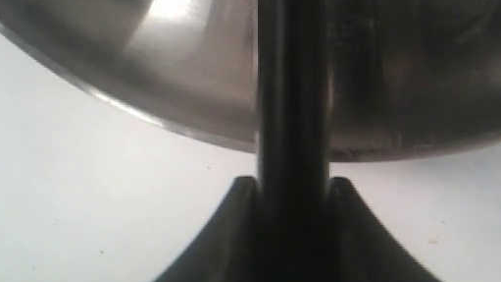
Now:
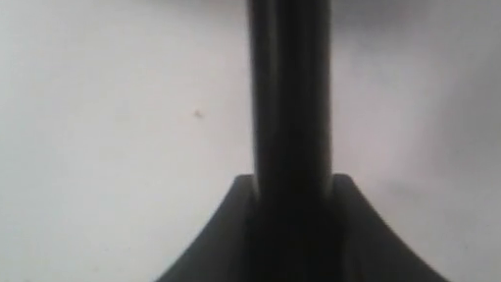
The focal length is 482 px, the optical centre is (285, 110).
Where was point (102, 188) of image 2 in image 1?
out of view
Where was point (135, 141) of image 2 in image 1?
hidden
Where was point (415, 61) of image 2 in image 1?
out of view
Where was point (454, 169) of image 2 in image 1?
out of view
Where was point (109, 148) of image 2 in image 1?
hidden
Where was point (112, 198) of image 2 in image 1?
out of view
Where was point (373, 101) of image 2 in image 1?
[499, 228]
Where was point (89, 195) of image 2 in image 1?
out of view
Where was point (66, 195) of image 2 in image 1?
out of view
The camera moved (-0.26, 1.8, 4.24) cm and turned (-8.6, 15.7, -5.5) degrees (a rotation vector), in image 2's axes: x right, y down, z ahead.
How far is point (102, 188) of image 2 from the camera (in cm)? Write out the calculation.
Same point in image 1: out of view, so can't triangulate
Depth by eye: about 13.6 cm
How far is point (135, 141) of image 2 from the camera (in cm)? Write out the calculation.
Same point in image 1: hidden, so can't triangulate
Depth by eye: about 12.7 cm
